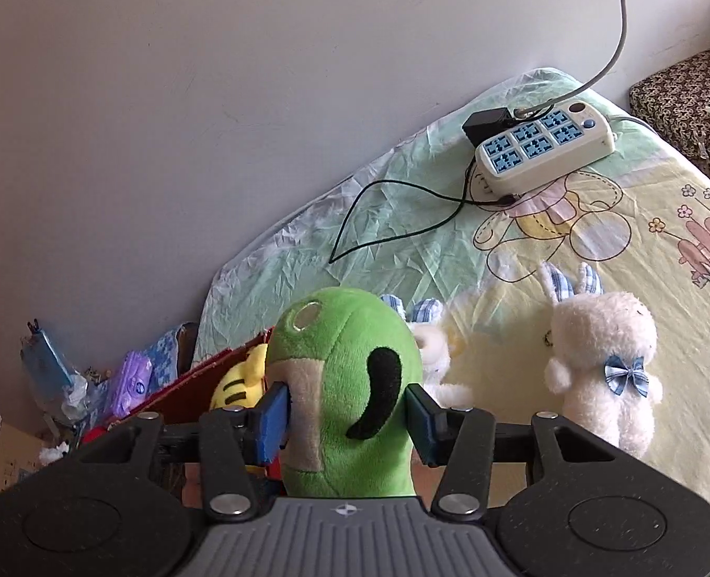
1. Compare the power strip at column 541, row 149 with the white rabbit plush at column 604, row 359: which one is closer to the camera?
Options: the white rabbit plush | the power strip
the white rabbit plush
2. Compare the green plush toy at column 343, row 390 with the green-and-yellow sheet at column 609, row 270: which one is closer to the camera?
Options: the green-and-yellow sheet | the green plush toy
the green plush toy
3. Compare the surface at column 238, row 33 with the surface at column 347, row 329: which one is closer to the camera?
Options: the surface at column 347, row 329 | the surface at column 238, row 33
the surface at column 347, row 329
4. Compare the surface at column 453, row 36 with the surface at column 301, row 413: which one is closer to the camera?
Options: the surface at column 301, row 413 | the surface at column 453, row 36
the surface at column 301, row 413
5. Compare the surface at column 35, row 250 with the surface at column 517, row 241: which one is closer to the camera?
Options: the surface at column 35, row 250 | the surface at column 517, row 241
the surface at column 517, row 241
